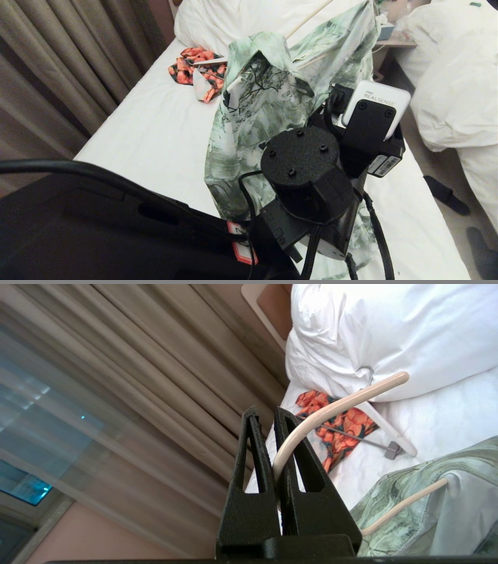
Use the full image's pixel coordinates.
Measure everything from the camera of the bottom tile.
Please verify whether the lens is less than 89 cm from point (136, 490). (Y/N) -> N.
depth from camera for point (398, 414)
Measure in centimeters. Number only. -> 76.0
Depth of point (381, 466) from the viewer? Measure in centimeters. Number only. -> 69.5
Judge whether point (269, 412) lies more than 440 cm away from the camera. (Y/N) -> N.
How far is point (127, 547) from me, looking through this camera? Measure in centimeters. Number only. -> 133.3
